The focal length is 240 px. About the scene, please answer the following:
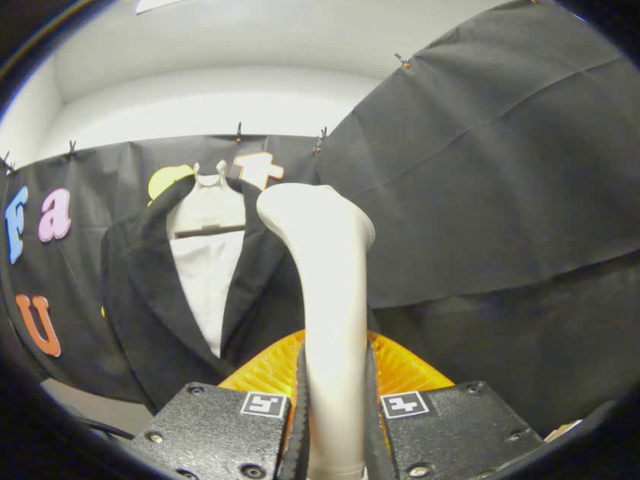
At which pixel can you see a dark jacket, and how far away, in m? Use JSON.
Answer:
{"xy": [152, 312], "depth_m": 0.222}

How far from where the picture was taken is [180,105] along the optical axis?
75.7cm

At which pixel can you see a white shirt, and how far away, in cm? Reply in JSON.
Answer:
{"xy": [205, 282], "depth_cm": 29.4}

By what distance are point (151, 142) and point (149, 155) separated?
7.2 cm

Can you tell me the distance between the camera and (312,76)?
1.056 meters

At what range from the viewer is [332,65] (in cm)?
110.0

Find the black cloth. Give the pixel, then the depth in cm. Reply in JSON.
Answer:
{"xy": [501, 183], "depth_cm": 36.0}

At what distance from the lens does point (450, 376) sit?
1.534 feet

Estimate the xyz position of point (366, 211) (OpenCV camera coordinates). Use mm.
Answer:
(134, -93, 692)

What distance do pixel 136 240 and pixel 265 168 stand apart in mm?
610

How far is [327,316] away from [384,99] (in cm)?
71.4

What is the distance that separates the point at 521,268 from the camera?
0.339 meters

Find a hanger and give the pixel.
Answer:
(209, 183)

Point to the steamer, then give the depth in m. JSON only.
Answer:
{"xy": [333, 320], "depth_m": 0.112}

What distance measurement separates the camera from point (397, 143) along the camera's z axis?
56.9cm

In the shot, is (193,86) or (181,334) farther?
(193,86)

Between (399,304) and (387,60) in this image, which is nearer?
(399,304)

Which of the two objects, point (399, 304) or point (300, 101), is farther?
point (300, 101)

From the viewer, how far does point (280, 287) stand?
0.999 feet

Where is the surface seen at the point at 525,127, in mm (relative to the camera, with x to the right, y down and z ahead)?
(386, -246, 286)

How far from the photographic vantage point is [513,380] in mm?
312

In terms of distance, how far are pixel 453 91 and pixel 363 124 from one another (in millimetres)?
319
